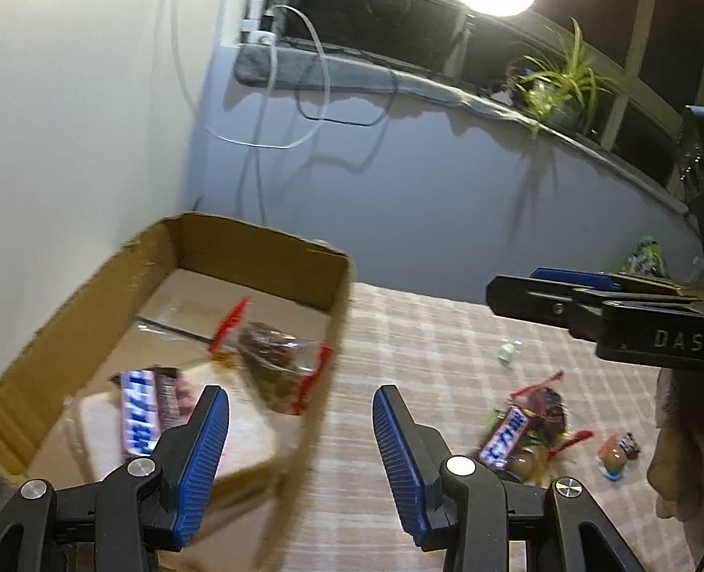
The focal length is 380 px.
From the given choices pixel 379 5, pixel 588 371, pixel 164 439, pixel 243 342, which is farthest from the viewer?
pixel 379 5

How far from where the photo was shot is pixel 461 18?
3.810ft

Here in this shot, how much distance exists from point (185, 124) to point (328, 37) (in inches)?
38.67

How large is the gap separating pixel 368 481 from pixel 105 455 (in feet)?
0.525

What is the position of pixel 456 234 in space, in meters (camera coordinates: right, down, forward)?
(0.240, -0.117, 0.832)

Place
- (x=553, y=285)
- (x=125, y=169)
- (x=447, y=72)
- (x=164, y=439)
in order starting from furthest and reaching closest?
(x=447, y=72) > (x=125, y=169) > (x=553, y=285) > (x=164, y=439)

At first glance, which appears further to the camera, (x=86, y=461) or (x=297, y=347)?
(x=297, y=347)

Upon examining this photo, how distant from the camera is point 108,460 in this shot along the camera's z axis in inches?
5.79

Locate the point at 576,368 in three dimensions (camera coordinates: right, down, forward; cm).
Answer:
(26.4, 9.2, 37.8)

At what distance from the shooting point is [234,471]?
6.63 inches

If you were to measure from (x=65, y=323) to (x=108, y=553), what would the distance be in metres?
0.200

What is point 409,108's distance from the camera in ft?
2.174

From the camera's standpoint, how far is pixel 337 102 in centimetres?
64.7

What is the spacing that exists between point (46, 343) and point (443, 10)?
1.570 meters

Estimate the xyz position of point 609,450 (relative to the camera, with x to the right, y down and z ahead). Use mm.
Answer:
(255, 152, 276)

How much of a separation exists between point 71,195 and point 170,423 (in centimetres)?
22.4

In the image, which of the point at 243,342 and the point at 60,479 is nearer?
the point at 60,479

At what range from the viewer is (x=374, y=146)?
707 mm

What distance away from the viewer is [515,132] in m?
0.696

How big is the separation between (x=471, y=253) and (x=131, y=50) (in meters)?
0.786

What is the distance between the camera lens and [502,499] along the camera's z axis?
66 mm

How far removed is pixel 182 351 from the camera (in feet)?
0.848

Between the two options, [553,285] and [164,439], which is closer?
[164,439]
